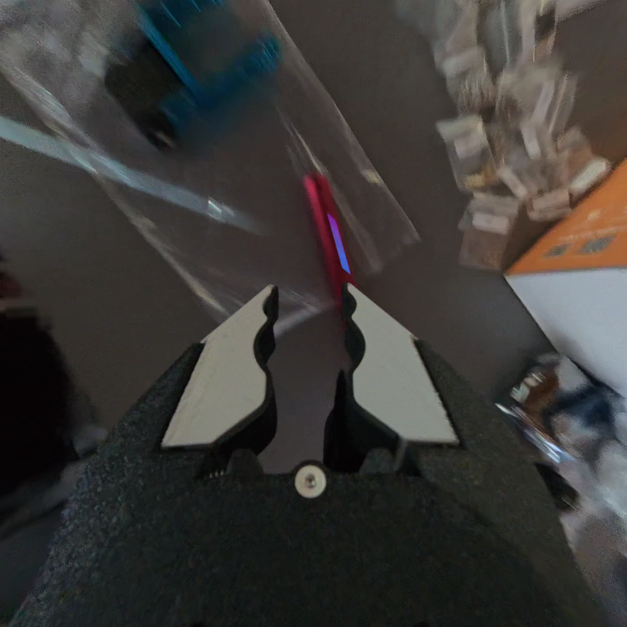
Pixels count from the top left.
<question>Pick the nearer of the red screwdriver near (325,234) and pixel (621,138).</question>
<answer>The red screwdriver near (325,234).</answer>
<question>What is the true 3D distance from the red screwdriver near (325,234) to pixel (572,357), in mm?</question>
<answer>~252 mm.</answer>
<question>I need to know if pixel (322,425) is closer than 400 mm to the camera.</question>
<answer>Yep.</answer>
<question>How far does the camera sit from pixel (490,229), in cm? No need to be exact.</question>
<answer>~23 cm.</answer>
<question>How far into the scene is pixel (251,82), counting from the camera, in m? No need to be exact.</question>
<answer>~0.19 m.</answer>
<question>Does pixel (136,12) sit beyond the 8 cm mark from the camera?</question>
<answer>Yep.</answer>
